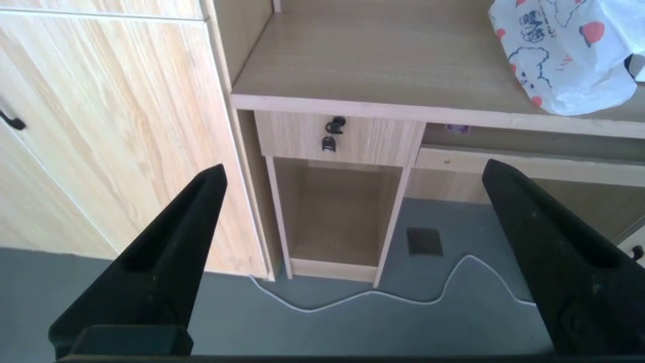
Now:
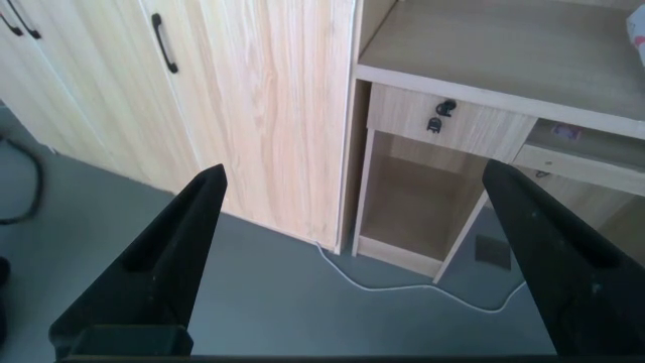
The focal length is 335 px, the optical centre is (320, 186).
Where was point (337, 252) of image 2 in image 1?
[271, 279]
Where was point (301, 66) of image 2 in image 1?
[170, 103]
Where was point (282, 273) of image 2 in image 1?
[216, 316]
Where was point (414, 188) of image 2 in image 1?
[338, 195]
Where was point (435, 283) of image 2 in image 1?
[376, 287]
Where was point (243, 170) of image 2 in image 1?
[143, 219]
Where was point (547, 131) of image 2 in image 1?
[441, 129]
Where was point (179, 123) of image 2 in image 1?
[51, 182]
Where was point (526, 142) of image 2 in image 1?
[422, 146]
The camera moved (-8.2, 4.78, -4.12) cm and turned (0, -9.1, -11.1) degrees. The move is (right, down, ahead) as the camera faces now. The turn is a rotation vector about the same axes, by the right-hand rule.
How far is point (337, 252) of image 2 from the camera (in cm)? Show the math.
In image 1: (271, 279)
Lens distortion: small
With the camera's turn undone = (271, 279) rotated by (0, 9.1, 11.1) degrees = (308, 272)
Shift in x = 308 − 337 = -29 px
Pixels from centre = 308 − 320 = -12 px
Depth = (focal length × move right − pixels from centre × move ahead) ÷ shift = (335 × (-8.2) − (-12) × (-4.12)) ÷ (-29) = (-2747 − 49.44) ÷ (-29) = -2796.44 ÷ (-29) = 96.4 cm
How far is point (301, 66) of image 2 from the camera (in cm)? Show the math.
In image 1: (170, 103)
Lens distortion: small
With the camera's turn undone = (170, 103) rotated by (0, 9.1, 11.1) degrees = (247, 86)
Shift in x = 247 − 301 = -54 px
Pixels from centre = 247 − 320 = -73 px
Depth = (focal length × move right − pixels from centre × move ahead) ÷ shift = (335 × (-8.2) − (-73) × (-4.12)) ÷ (-54) = (-2747 − 300.76) ÷ (-54) = -3047.76 ÷ (-54) = 56.4 cm
